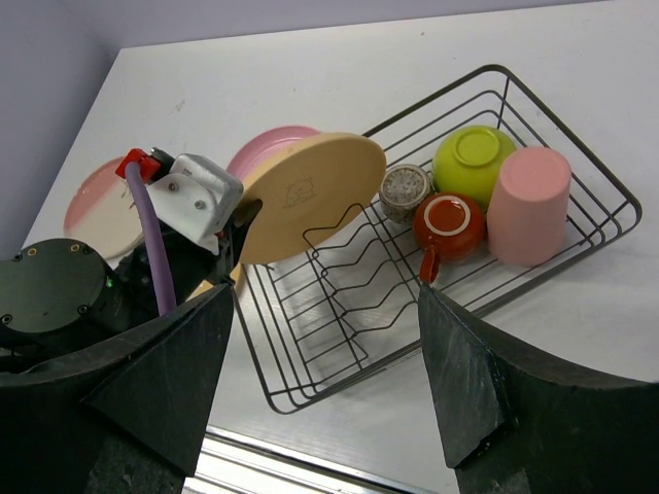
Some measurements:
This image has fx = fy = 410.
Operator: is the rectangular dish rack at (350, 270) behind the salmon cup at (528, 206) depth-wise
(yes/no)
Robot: Yes.
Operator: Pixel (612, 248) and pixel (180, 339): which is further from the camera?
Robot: pixel (612, 248)
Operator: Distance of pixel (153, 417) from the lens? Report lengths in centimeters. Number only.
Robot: 8.7
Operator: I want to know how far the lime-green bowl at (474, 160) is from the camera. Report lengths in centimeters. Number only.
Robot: 46.8
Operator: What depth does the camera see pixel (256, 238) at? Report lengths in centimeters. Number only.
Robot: 45.3
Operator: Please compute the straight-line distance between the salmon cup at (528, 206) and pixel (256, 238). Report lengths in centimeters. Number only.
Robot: 27.9
